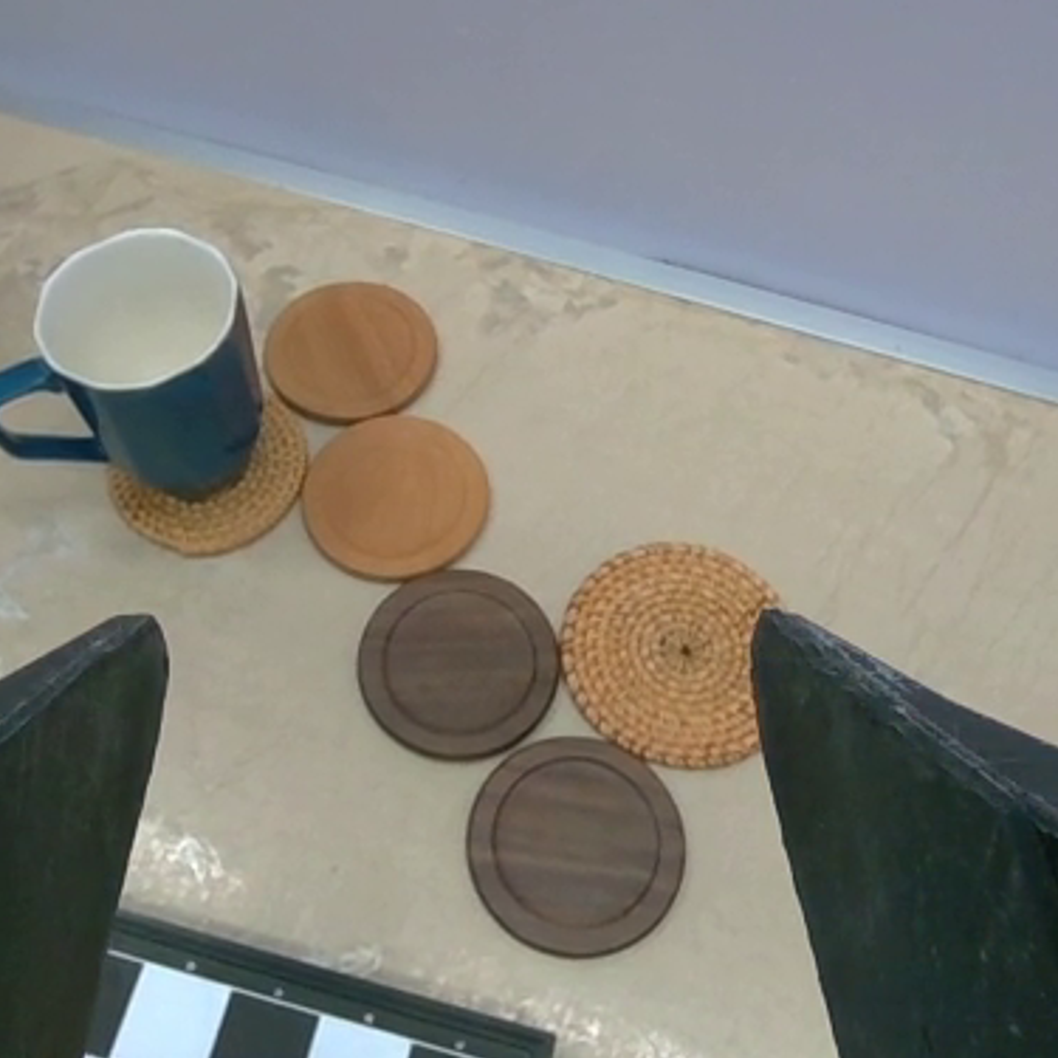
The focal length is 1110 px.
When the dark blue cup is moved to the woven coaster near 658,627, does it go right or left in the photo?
right
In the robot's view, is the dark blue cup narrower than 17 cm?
yes
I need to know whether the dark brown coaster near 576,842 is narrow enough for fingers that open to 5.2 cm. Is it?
no
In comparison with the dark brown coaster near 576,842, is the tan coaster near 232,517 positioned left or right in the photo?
left
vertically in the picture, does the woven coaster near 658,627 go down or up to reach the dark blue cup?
up
